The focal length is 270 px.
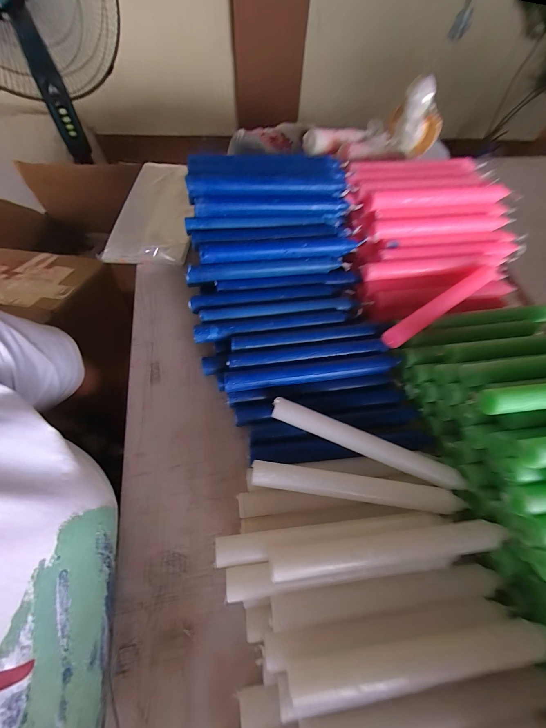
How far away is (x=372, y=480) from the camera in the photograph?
263 millimetres

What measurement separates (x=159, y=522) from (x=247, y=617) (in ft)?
0.373

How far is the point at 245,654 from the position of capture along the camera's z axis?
23.2 cm

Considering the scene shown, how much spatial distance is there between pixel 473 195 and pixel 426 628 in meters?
0.517

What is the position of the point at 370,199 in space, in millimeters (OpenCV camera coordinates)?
(137, -231, 385)

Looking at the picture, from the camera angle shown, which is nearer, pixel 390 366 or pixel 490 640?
pixel 490 640

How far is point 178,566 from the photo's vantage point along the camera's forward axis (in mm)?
253

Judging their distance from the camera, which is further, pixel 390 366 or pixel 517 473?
pixel 390 366

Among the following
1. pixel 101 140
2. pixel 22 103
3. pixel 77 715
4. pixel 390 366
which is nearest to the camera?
pixel 77 715

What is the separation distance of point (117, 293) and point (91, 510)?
59.7 centimetres

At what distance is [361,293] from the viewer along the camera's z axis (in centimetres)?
38.4

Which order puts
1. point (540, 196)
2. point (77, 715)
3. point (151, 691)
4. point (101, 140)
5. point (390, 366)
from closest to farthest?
1. point (77, 715)
2. point (151, 691)
3. point (390, 366)
4. point (540, 196)
5. point (101, 140)

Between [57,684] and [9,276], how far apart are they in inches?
27.27

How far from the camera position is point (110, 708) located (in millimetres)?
214

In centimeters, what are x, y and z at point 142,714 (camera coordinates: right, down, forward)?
(-10.1, 27.2, 21.2)

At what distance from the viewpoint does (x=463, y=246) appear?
39.5 cm

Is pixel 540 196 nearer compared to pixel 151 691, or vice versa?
pixel 151 691

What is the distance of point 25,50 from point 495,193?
1.070 m

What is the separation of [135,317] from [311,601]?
1.246ft

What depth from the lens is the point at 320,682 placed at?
0.189 m

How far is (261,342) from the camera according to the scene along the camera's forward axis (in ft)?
1.072

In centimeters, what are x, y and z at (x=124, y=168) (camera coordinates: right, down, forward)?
(-37.4, -49.2, 68.7)

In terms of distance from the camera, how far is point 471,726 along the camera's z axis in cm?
19.4
